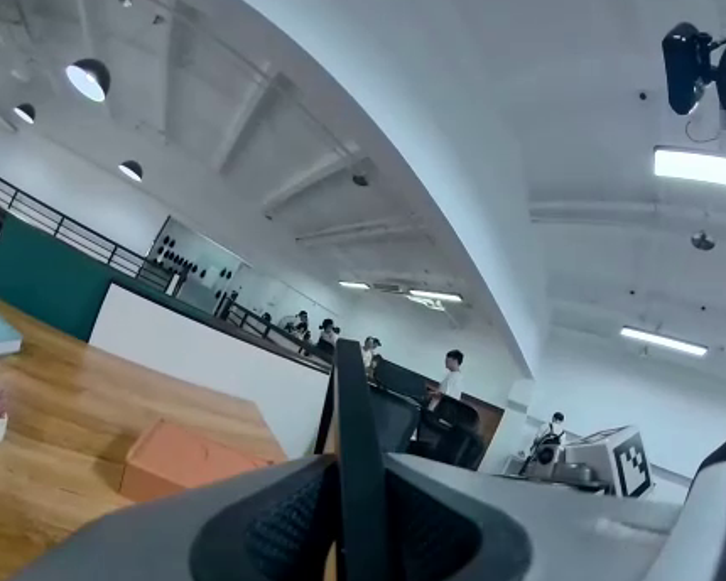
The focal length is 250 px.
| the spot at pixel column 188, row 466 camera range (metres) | 0.28 |
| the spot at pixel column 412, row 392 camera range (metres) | 1.25 |
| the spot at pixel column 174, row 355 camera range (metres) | 0.68 |
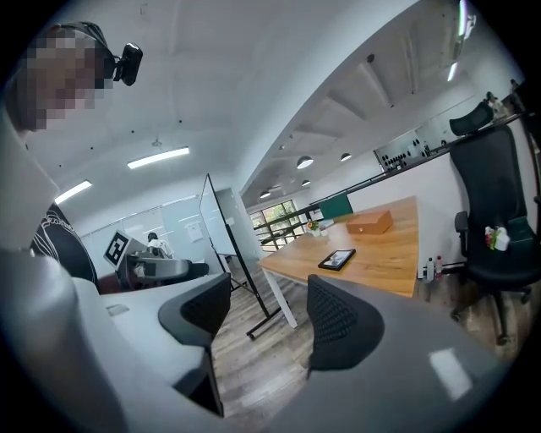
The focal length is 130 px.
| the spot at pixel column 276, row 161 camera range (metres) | 5.39 |
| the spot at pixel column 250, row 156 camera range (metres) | 2.72 |
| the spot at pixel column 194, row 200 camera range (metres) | 3.15 |
